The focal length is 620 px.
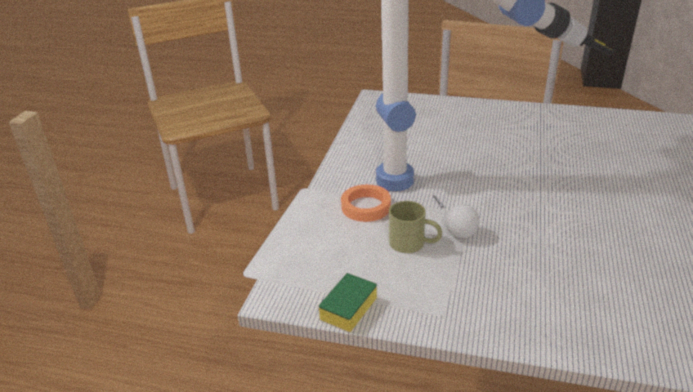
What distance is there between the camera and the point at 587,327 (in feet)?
3.357

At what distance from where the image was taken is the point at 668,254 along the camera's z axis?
1.166m

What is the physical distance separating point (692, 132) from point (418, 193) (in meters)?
0.742

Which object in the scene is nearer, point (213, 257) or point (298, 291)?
point (298, 291)

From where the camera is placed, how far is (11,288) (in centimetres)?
238.4

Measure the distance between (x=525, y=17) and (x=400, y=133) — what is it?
0.336m

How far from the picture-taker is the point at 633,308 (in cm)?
105.5

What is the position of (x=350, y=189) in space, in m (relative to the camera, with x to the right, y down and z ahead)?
(0.008, -0.015, 1.345)

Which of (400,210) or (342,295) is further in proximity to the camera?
(400,210)

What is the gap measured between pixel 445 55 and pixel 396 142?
1.054 metres

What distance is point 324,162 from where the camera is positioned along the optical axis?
148.6cm

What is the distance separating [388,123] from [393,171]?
128 millimetres

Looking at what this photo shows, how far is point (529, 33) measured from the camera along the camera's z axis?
212.2 centimetres

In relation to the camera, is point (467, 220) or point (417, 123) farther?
point (417, 123)

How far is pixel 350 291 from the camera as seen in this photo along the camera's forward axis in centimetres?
106.4

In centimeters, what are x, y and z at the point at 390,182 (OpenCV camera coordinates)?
(9.6, -3.0, 135.7)

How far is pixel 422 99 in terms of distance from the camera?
5.758 feet
